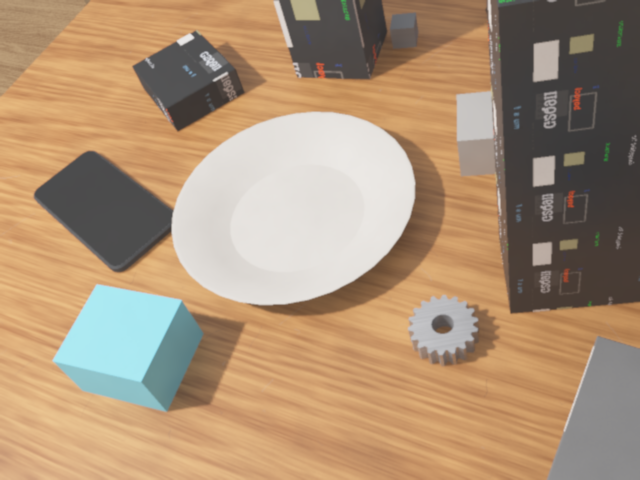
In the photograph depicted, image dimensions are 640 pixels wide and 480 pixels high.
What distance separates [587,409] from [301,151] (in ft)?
1.113

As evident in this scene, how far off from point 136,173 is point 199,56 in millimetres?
128

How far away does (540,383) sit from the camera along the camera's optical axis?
46.5 centimetres

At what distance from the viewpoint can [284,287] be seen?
536 millimetres

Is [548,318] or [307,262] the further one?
[307,262]

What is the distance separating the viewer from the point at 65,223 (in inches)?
24.93

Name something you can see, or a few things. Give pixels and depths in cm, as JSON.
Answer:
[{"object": "phone", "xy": [105, 210], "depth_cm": 63.2}]

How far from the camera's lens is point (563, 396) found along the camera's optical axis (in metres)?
0.457

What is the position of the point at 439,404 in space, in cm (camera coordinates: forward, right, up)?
(47.1, 7.5, -10.3)

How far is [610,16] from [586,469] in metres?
0.199

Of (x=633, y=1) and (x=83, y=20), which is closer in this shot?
(x=633, y=1)

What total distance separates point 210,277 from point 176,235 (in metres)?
0.051

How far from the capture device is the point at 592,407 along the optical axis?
35.7 centimetres

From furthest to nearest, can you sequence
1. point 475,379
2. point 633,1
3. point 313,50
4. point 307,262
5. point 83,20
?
point 83,20
point 313,50
point 307,262
point 475,379
point 633,1

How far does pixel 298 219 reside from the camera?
58.5 cm

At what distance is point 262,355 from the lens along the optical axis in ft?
1.709

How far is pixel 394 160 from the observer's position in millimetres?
579

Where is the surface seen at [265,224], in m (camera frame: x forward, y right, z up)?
(0.589, -0.043, 0.012)
